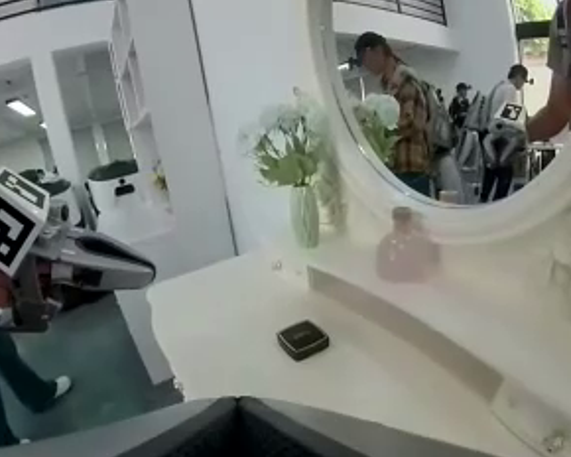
<question>Give me the depth of the point at (392, 99).
A: 49 cm B: 80 cm</question>
<answer>A</answer>
<question>Is the square dark compact near (300, 339) nearer than 84 cm to the camera or not?
A: No B: Yes</question>
<answer>B</answer>
<question>How far from the camera would you say the point at (217, 201) is?
A: 51 cm B: 213 cm C: 82 cm D: 132 cm</question>
<answer>D</answer>
<question>Estimate the depth separation of the point at (123, 195) relative to the point at (217, 0).
A: 243 cm B: 77 cm C: 433 cm D: 137 cm</question>
<answer>D</answer>
<question>From where this photo was taken, how far away is the point at (203, 162)?
A: 124 cm B: 272 cm C: 57 cm</question>
<answer>A</answer>
